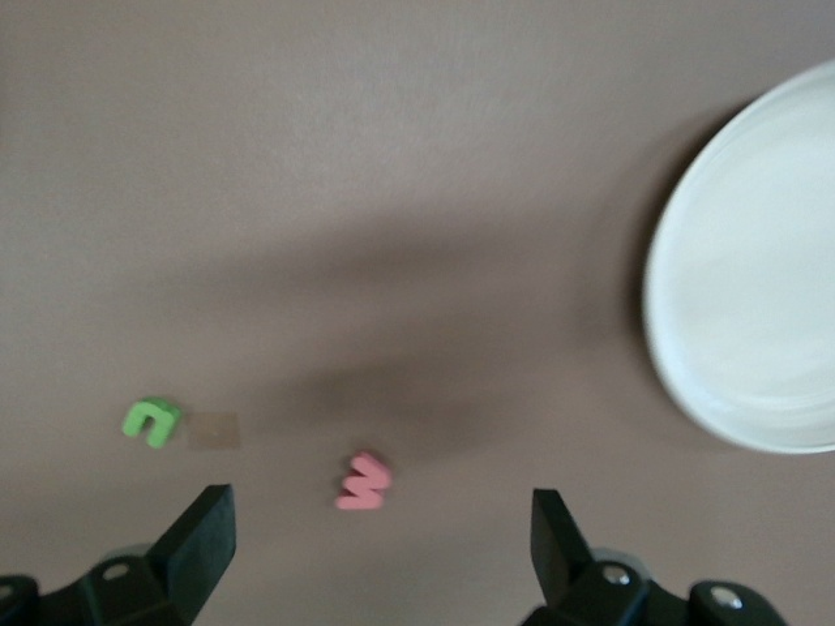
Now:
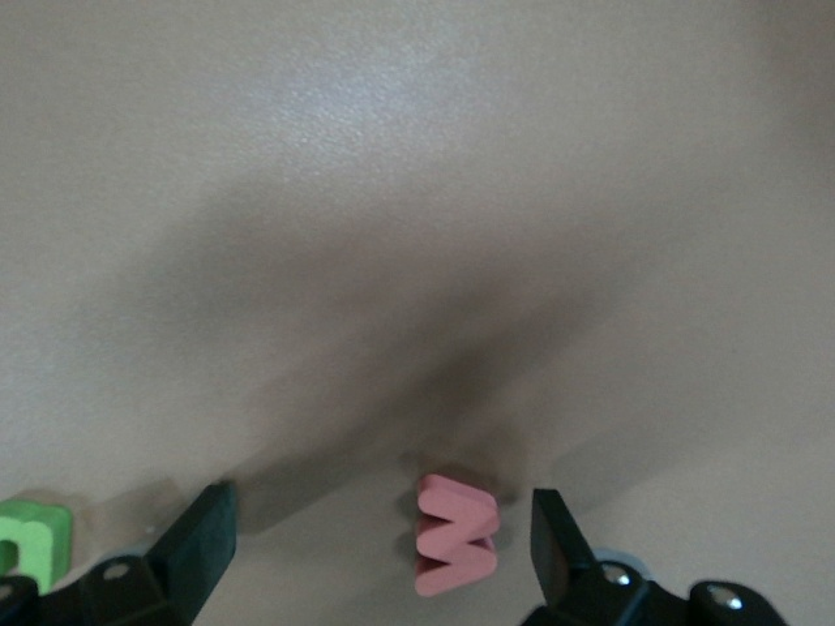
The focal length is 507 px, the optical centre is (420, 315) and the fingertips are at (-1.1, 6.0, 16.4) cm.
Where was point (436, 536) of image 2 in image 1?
[356, 481]
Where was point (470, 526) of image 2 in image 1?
[374, 481]
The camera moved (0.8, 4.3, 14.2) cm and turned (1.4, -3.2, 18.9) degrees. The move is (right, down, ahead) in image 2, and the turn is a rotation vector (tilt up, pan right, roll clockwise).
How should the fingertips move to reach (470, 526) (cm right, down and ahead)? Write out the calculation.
Match in image 1: (374, 481)
Lens distortion: small, but there's too little parallax to triangulate reliably
Depth ≈ 14.6 cm
Right of the camera = (x - centre x) * depth / focal length = (470 - 420) * 14.6 / 507 = 1.4 cm
Down from the camera = (y - centre y) * depth / focal length = (526 - 315) * 14.6 / 507 = 6.1 cm
Offset = (right, down, depth) - fingertips = (1.4, 6.1, 14.6) - (-1.1, 6.0, 16.4) = (2.5, 0.1, -1.8) cm
Between the fingers? maybe
